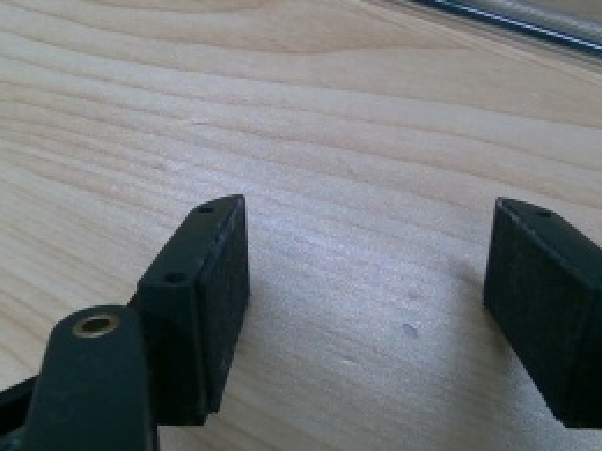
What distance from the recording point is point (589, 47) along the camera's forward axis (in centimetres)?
14.0

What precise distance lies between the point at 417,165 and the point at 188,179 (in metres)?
0.06

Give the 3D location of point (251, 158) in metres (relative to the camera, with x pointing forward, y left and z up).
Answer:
(0.125, 0.012, 0.017)

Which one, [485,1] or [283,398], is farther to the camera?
[485,1]

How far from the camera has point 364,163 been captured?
123mm

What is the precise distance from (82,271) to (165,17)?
83 millimetres

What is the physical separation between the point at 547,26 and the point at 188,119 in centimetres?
10.8

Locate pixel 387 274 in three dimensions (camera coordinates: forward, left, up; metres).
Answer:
(0.109, -0.019, -0.011)

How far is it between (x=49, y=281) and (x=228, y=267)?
52 mm

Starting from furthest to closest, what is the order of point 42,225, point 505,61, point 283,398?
1. point 505,61
2. point 42,225
3. point 283,398

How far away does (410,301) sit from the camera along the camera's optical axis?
106 mm

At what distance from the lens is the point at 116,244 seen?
0.12 m

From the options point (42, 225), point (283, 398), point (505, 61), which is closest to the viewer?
point (283, 398)

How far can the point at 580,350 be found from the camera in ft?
0.22

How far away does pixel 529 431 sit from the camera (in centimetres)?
9.2

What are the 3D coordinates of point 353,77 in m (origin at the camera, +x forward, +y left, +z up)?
(0.137, -0.014, 0.041)

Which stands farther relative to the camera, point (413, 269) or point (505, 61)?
point (505, 61)

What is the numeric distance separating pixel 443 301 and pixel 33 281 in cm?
8.8

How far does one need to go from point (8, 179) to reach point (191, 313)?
0.08 metres

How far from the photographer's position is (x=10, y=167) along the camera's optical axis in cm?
12.7

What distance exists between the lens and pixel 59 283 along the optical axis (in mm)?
111

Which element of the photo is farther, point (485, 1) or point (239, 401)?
point (485, 1)

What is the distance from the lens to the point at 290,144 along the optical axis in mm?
127
